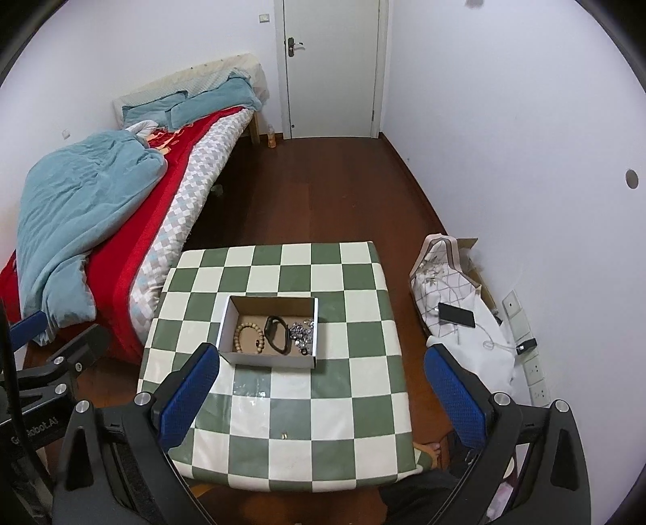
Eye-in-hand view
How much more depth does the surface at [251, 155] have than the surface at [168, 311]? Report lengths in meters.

1.44 m behind.

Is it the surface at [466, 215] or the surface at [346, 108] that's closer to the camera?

That's the surface at [466, 215].

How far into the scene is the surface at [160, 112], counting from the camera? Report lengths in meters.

1.48 m or so.

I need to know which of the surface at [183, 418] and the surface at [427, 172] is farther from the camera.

The surface at [427, 172].

